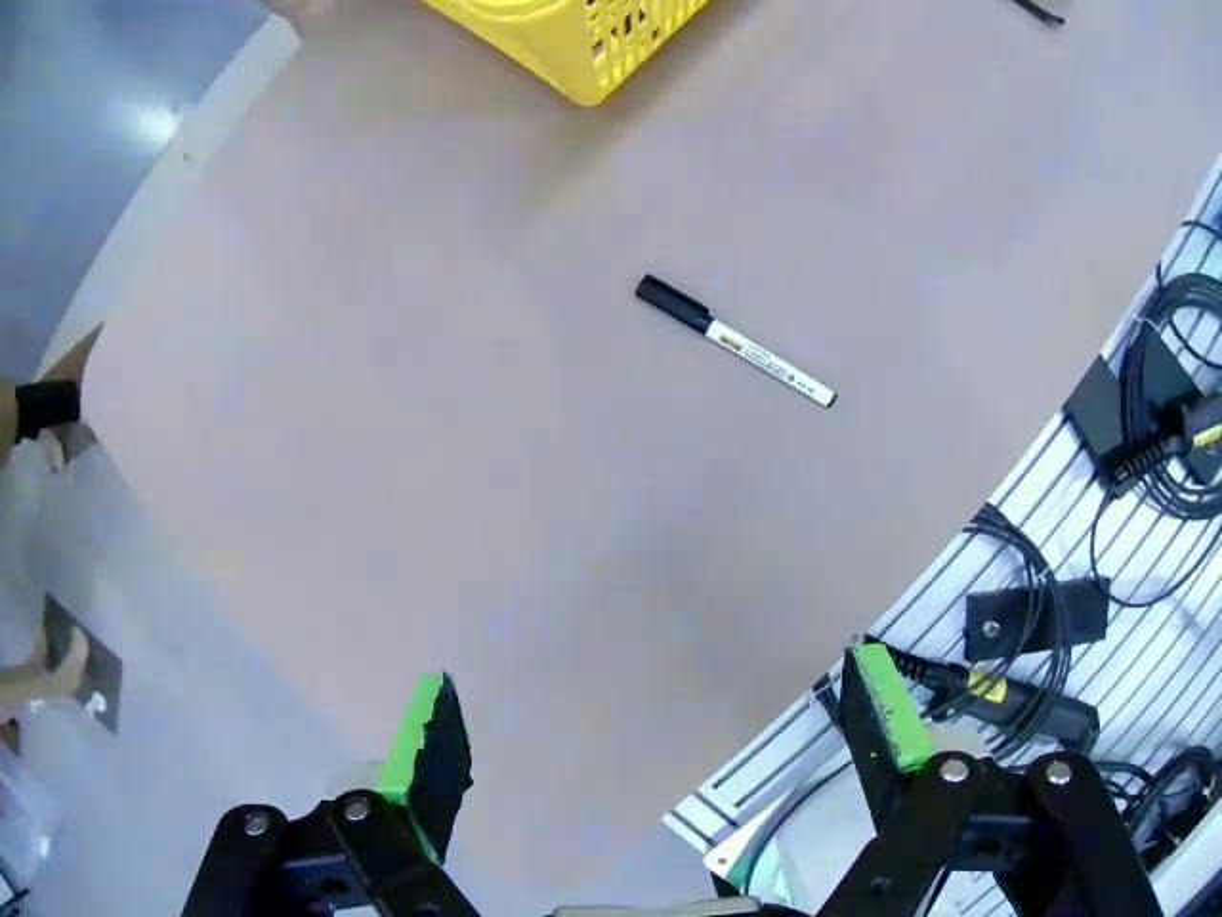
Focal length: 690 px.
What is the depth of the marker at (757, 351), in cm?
41.6
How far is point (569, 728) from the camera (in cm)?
44.4
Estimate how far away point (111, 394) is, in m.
0.486
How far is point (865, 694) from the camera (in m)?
0.120
